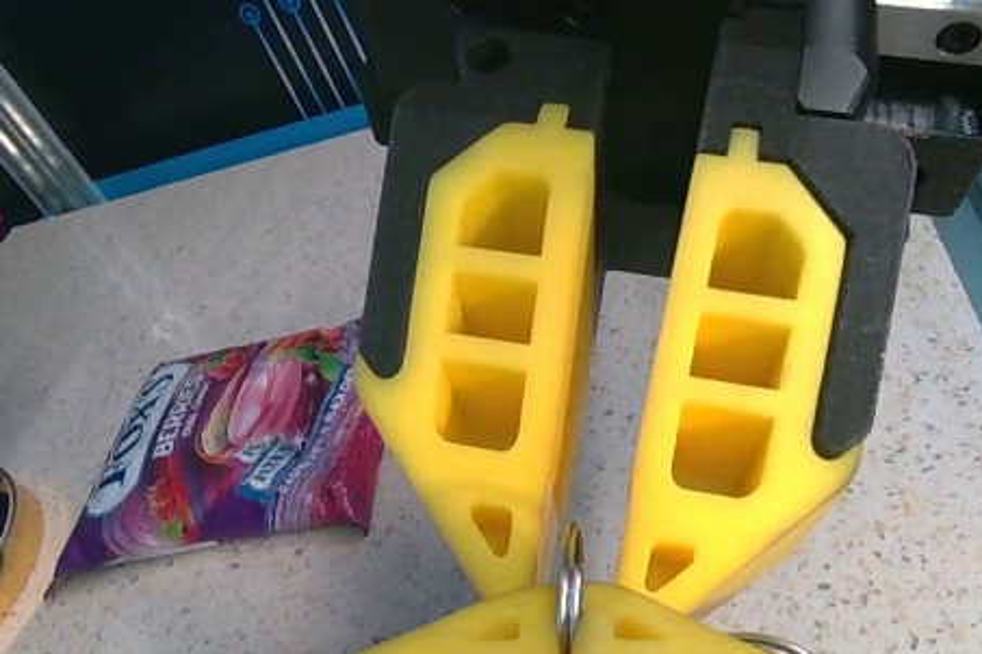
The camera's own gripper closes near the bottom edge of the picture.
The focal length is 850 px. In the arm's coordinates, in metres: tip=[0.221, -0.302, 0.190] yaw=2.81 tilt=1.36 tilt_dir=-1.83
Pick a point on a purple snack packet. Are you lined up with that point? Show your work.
Purple snack packet: pixel (230, 447)
Going straight down, the gripper lands: below the picture
Gap right in the picture ≈ -0.205 m
Gap up in the picture ≈ 0.201 m
Picture right, in the arm's axes = (cos(yaw), sin(yaw)) = (cos(2.81), sin(2.81)) = (-0.946, 0.326)
Picture up, in the arm's axes = (-sin(yaw), cos(yaw)) = (-0.326, -0.946)
Move = gap right * picture right + gap up * picture up = -0.205 * (-0.946, 0.326) + 0.201 * (-0.326, -0.946) = (0.128, -0.257) m
Target = tip + move = (0.221, -0.302) + (0.128, -0.257) = (0.349, -0.559) m
Distance to move = sqrt(0.128^2 + (-0.257)^2) = 0.287 m
Lined up (within 0.02 m)? 0.287 >= 0.02, so no
